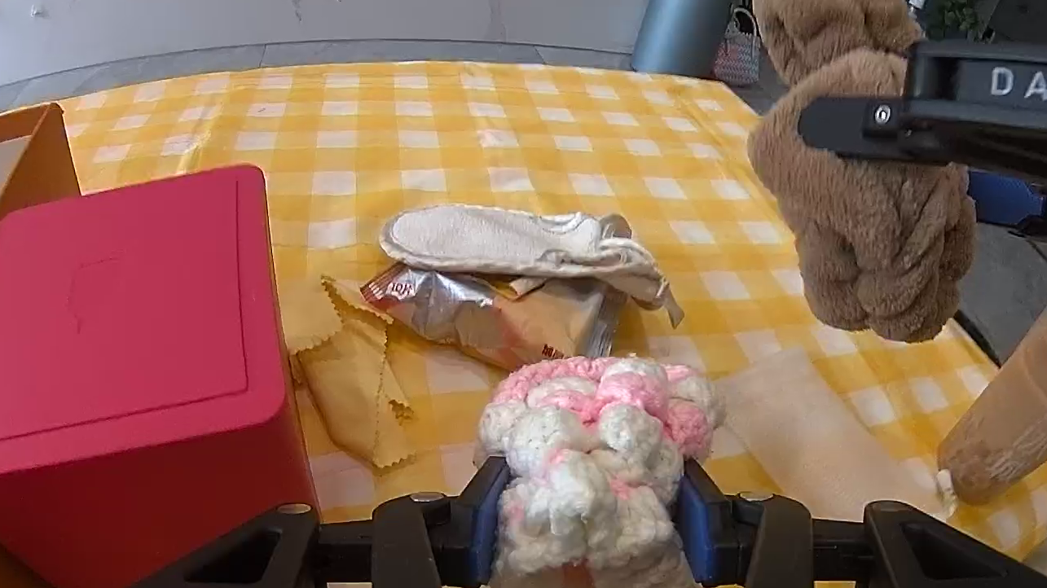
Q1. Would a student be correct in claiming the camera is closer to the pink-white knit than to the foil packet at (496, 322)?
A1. Yes

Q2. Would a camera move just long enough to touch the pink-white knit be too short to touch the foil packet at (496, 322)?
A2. Yes

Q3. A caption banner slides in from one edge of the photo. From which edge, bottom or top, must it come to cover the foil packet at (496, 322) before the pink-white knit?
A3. Top

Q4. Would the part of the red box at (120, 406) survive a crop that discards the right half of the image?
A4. Yes

